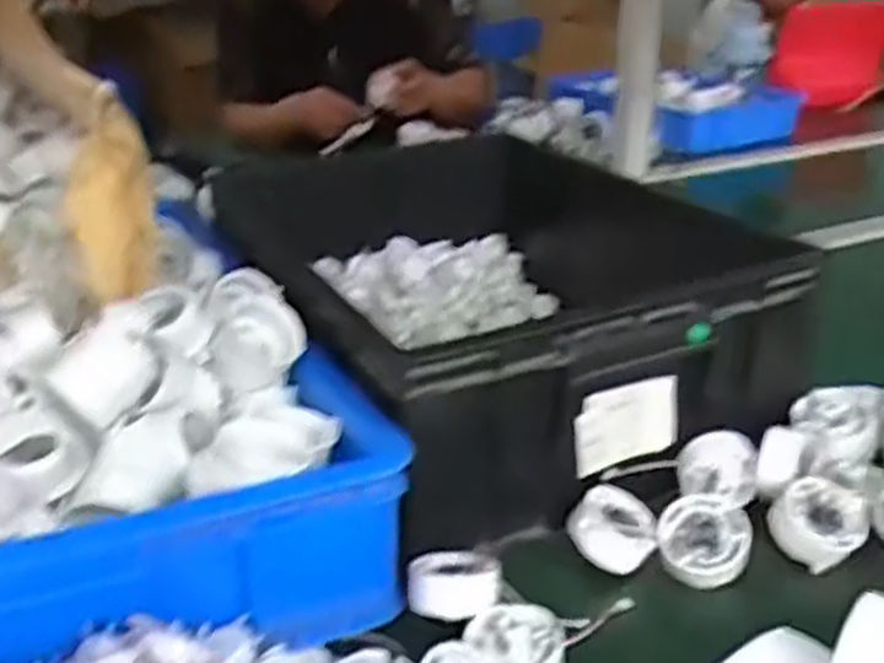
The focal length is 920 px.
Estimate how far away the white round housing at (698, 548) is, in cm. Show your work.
Edge pixels: (655, 534), (753, 534)
Actual span ≈ 6.5 cm
Span in pixels = 753 - 655 = 98 px
Distance = focal length × actual span / span in pixels = 920 × 6.5 / 98 = 61.0 cm
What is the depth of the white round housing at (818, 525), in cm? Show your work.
Edge pixels: (856, 490), (791, 559)
Actual span ≈ 6.4 cm
Span in pixels = √((856 - 791)² + (559 - 490)²) = 95 px
Distance = focal length × actual span / span in pixels = 920 × 6.4 / 95 = 62.0 cm
